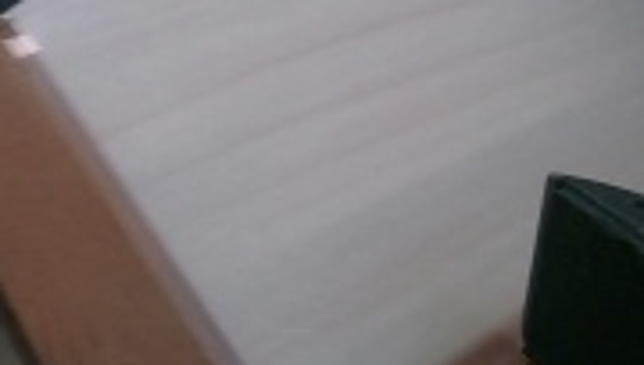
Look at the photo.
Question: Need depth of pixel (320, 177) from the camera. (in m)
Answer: 0.163 metres.

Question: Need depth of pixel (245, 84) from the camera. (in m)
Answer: 0.165 metres.

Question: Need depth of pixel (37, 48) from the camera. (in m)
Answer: 0.142 metres.

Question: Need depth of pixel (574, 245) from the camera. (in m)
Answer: 0.095 metres.

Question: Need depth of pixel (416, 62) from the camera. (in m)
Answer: 0.193 metres.

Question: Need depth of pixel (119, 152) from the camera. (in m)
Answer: 0.142 metres.

